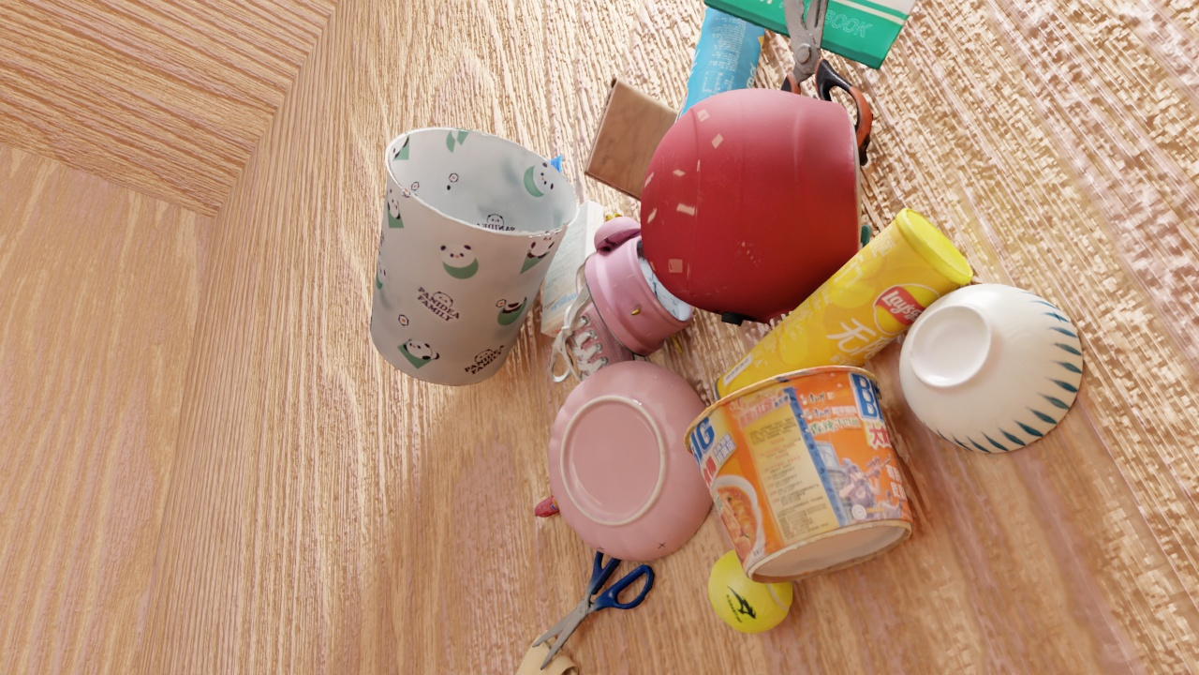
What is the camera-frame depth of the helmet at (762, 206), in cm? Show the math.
Opposite edges: (748, 89), (748, 319)
Actual size across the line of sight ~ 20.4 cm
Apparent size = 319 - 89 = 230 px
Focal length ~ 860 px
Distance from the camera = focal length * actual size / apparent size = 860 * 20.4 / 230 = 76.3 cm
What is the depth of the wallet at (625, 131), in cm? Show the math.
Opposite edges: (648, 95), (606, 185)
Actual size across the line of sight ~ 11.1 cm
Apparent size = sqrt((648 - 606)**2 + (185 - 95)**2) = 99 px
Distance from the camera = focal length * actual size / apparent size = 860 * 11.1 / 99 = 96.4 cm
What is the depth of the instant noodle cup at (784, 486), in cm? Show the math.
Opposite edges: (775, 377), (830, 571)
Actual size across the line of sight ~ 14.6 cm
Apparent size = sqrt((830 - 775)**2 + (571 - 377)**2) = 202 px
Distance from the camera = focal length * actual size / apparent size = 860 * 14.6 / 202 = 62.2 cm
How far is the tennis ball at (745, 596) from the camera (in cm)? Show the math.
Opposite edges: (710, 572), (787, 615)
Actual size across the line of sight ~ 7.0 cm
Apparent size = sqrt((787 - 710)**2 + (615 - 572)**2) = 88 px
Distance from the camera = focal length * actual size / apparent size = 860 * 7.0 / 88 = 68.4 cm
